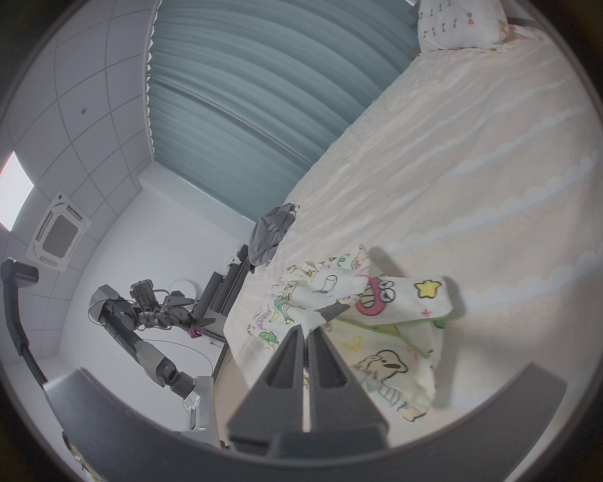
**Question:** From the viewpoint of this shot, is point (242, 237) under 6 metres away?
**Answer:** yep

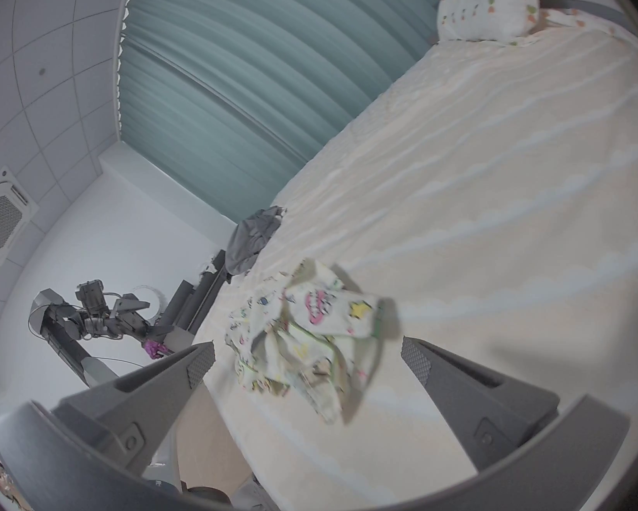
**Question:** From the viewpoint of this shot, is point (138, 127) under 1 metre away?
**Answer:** nope

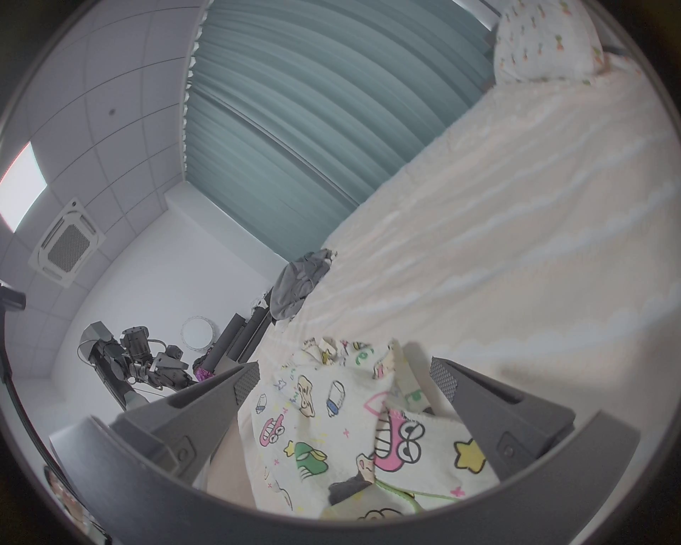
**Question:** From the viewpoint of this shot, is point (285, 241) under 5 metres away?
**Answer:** yep

